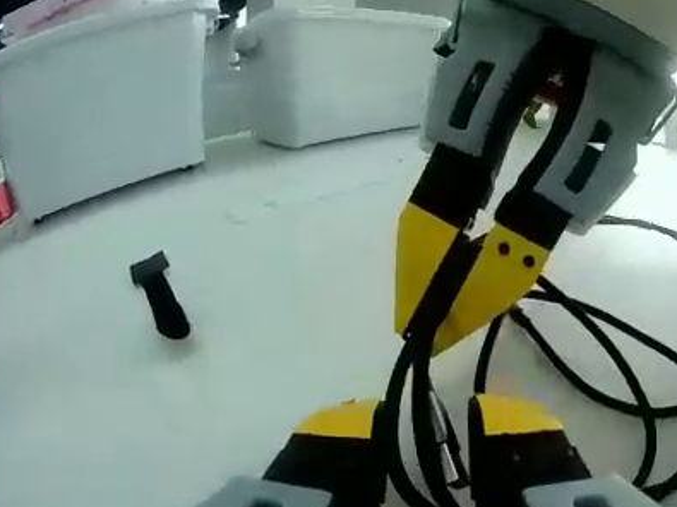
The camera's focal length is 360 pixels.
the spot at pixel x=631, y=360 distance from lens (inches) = 5.1
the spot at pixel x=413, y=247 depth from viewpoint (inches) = 4.7
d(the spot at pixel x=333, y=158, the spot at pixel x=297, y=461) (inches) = 19.3
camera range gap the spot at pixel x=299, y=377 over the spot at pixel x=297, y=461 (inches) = 3.6
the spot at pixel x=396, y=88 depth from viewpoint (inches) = 25.4
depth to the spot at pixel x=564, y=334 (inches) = 6.2
